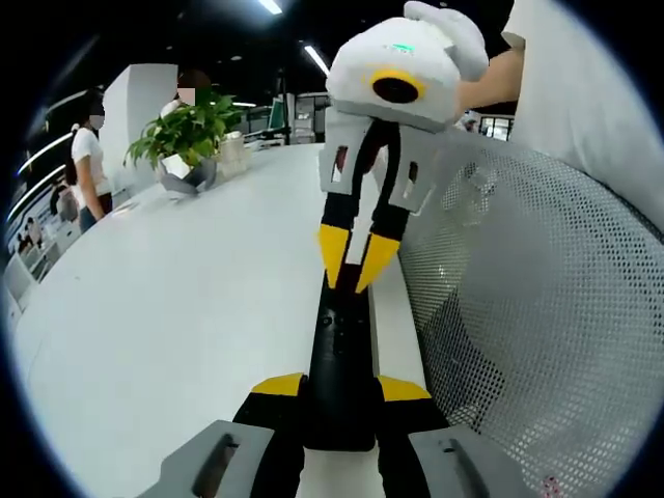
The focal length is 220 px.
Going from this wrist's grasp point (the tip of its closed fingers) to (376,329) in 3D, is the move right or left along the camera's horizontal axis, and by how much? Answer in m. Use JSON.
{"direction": "right", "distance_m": 0.028}

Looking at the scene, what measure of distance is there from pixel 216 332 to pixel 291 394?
106 millimetres

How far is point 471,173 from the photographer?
0.588 feet

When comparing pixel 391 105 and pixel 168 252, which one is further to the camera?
pixel 168 252

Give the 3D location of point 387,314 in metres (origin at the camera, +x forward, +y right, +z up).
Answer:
(0.174, 0.036, -0.038)

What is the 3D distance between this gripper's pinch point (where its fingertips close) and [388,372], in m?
0.04

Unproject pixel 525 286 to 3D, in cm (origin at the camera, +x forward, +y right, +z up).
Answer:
(10.8, 12.1, -1.3)

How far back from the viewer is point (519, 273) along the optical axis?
115mm

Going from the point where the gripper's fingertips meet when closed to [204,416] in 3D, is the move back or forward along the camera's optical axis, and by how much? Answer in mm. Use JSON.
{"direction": "back", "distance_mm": 27}

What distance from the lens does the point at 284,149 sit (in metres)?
1.08

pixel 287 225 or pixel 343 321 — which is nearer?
pixel 343 321

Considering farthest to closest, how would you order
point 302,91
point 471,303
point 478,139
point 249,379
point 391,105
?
point 302,91
point 478,139
point 471,303
point 249,379
point 391,105

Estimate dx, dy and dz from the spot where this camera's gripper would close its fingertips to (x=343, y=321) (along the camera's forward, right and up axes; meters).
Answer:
(0.029, 0.003, 0.012)

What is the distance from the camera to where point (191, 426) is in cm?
8.8

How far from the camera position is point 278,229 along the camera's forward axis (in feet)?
0.96

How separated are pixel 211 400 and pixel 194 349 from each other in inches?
1.97

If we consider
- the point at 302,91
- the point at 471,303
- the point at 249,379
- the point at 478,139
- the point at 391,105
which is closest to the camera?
the point at 391,105

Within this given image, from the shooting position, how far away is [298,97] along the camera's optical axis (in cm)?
481.0

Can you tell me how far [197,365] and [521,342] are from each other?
228mm

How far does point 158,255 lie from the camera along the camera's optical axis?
0.24 meters

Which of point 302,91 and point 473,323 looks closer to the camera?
point 473,323

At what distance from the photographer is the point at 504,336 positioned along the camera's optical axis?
0.11 meters

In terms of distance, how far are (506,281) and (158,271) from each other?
0.37 metres

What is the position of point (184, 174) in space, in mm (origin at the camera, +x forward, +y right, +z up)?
(481, -474, 277)

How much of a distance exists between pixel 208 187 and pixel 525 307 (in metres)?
0.67

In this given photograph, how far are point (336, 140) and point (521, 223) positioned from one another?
5.83 inches

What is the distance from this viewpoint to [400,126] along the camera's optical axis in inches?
4.93
